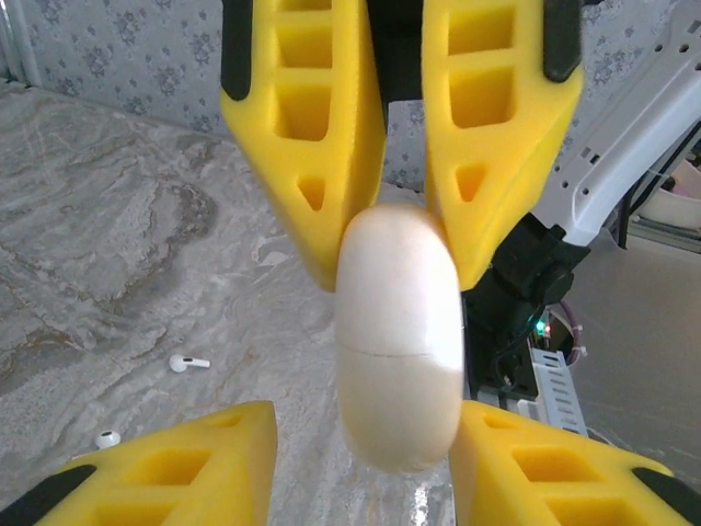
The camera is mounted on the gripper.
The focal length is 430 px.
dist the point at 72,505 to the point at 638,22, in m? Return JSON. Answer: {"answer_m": 0.746}
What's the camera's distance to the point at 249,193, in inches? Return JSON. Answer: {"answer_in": 22.4}
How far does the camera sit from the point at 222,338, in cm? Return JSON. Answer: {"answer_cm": 39.8}
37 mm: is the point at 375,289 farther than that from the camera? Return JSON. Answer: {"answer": true}
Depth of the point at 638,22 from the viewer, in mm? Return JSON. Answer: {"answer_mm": 566}
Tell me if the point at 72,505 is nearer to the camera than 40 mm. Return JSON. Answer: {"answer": false}
